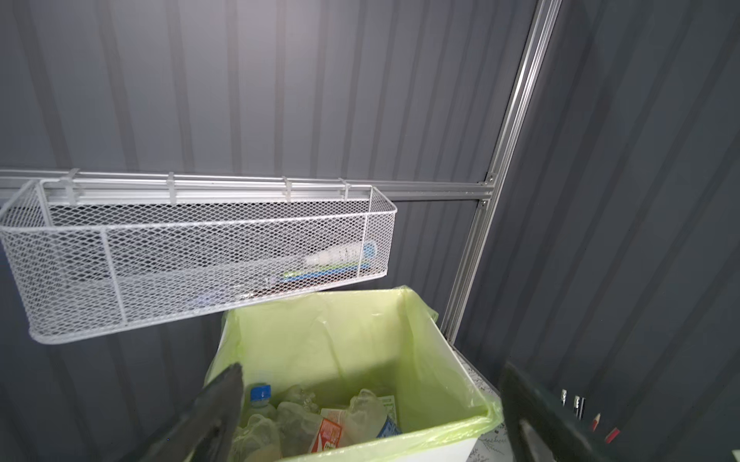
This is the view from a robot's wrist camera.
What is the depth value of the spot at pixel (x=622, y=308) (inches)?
19.2 in
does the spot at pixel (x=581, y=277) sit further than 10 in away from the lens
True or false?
true
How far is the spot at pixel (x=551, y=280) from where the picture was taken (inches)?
23.2 in
